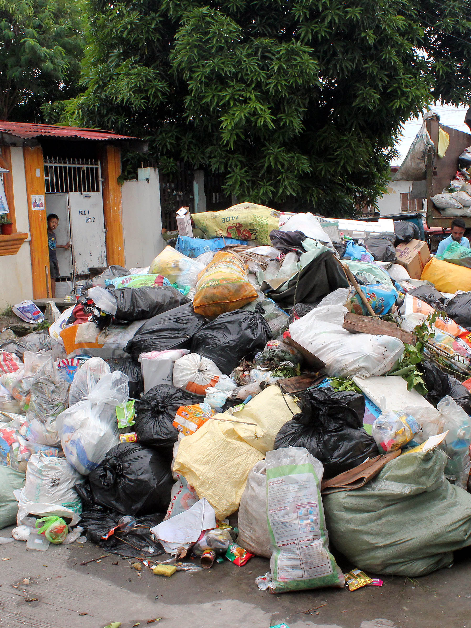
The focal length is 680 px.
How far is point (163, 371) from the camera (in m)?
4.254
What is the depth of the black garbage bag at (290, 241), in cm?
620.3
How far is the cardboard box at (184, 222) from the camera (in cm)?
764.5
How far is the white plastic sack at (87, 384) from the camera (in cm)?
421.9
